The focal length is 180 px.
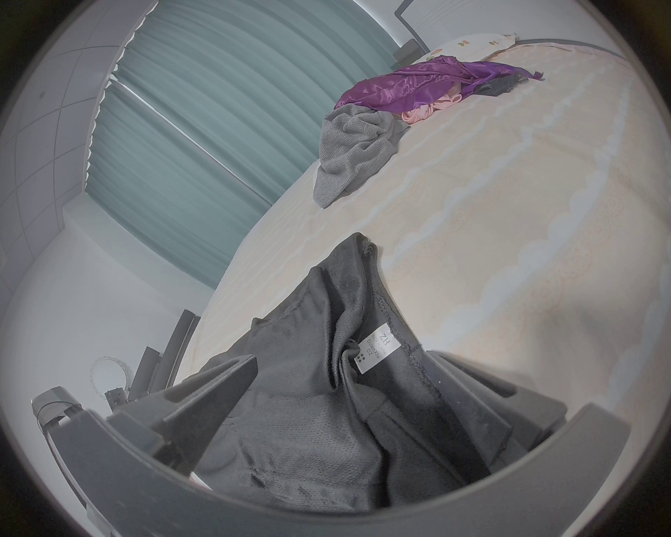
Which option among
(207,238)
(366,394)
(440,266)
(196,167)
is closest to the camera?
(366,394)

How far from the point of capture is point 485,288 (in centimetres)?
8.1

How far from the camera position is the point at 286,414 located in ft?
0.364

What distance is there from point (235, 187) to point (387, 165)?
5.393 ft

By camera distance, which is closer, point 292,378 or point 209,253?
point 292,378

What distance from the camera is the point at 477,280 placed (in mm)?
87

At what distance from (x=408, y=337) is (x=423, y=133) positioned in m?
0.310

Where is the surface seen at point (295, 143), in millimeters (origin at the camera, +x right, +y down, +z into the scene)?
(-316, -998, 1245)

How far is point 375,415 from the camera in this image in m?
0.072

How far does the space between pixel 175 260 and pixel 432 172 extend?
282.4 centimetres

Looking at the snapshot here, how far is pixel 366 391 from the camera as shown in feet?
0.273

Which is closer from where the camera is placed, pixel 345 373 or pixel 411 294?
pixel 345 373

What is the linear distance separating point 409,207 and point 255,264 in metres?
0.448

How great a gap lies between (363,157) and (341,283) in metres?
0.207

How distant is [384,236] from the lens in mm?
167

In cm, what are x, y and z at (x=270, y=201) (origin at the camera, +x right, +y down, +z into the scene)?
(-59.2, -62.4, 155.8)

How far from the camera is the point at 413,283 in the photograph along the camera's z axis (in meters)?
0.120

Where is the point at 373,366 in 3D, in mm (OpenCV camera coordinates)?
(24, 61, 104)

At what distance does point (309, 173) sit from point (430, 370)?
1.006 m

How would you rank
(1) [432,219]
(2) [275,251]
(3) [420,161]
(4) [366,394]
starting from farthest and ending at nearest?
(2) [275,251]
(3) [420,161]
(1) [432,219]
(4) [366,394]

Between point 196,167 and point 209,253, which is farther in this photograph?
point 209,253

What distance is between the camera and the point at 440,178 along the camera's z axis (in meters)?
0.151

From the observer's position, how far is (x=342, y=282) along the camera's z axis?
154 millimetres
